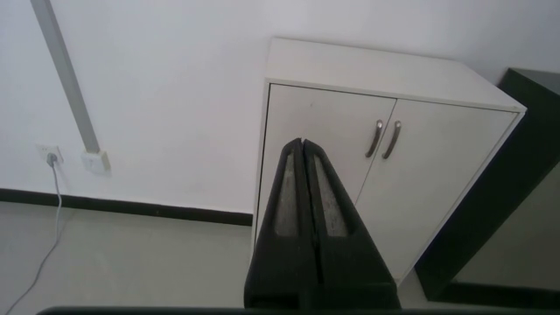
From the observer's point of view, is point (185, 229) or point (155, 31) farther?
point (185, 229)

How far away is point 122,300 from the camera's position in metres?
0.908

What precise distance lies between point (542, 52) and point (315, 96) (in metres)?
0.677

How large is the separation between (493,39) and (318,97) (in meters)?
0.553

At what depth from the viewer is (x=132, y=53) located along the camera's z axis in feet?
2.539

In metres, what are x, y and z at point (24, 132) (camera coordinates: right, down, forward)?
(-0.839, -0.093, 0.941)

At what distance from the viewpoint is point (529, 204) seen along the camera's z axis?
0.693 meters

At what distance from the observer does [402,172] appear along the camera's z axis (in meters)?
0.647

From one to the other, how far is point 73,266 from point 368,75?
112.3 cm

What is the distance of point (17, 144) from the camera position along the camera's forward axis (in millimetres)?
975

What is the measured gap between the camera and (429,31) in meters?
0.720

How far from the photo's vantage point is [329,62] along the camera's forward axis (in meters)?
0.617

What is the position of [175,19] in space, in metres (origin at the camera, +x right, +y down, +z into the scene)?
(-0.261, -0.356, 0.719)

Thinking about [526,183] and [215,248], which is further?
[215,248]

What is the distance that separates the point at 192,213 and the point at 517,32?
1171 mm

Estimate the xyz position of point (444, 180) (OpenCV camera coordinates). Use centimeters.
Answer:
(38.2, 4.6, 65.8)

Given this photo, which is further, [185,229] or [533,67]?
[185,229]

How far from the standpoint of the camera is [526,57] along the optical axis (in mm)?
752

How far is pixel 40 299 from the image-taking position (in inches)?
35.39

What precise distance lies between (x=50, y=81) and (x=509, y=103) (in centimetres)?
115.8

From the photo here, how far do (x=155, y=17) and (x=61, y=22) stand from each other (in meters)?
0.248
